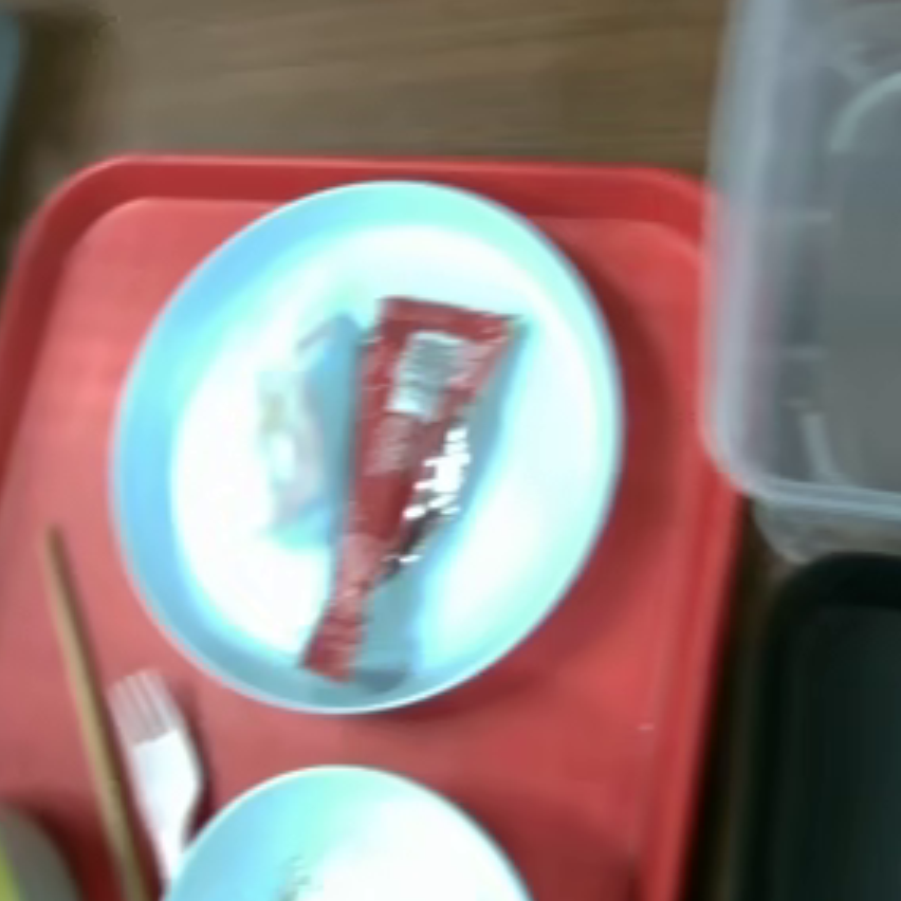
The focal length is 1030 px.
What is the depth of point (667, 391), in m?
0.339
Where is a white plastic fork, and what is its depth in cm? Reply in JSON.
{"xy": [160, 753], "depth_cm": 36.2}
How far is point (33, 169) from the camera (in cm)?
46.2
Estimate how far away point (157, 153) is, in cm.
44.1
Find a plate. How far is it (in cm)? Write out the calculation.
Position in the image: (372, 242)
Opposite edges: (244, 692), (488, 204)
Span in the image = √((488 - 244)² + (692 - 204)²) = 546 px
Actual span ≈ 18.4 cm
Depth = focal length × actual span / span in the image = 1030 × 18.4 / 546 = 34.7 cm
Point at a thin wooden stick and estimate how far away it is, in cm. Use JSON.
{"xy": [84, 683], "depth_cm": 38.3}
